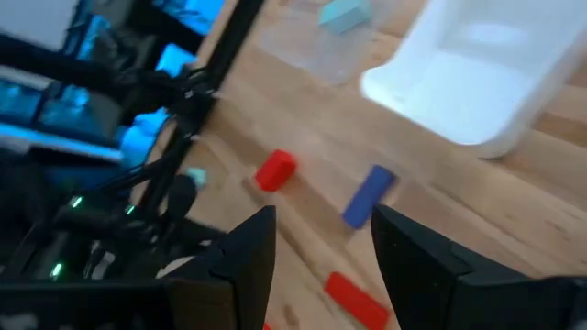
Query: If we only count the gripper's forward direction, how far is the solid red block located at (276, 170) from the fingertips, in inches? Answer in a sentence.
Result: Moving straight along its axis, the tool tip reaches the level of the solid red block located at (276, 170) after 11.9 in.
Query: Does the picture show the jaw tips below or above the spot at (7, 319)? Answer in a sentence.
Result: In the picture, the jaw tips are above the spot at (7, 319).
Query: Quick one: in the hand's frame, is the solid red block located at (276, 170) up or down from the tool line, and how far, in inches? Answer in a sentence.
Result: For the arm to point straight at the solid red block located at (276, 170), its up/down shift in gripper coordinates is 4.0 in down.
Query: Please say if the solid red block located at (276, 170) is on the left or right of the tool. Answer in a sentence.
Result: To grasp the solid red block located at (276, 170), the jaws have to slide left.
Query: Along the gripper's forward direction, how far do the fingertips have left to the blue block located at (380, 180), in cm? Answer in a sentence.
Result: The gripper's remaining advance to be level with the blue block located at (380, 180) is 21.1 cm.
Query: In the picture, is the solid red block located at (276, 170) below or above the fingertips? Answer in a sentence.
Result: The solid red block located at (276, 170) appears above the fingertips in the picture.
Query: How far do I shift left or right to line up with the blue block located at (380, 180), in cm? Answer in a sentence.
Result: Lining my fingers up with the blue block located at (380, 180) takes a sideways move of 8.0 cm to the right.
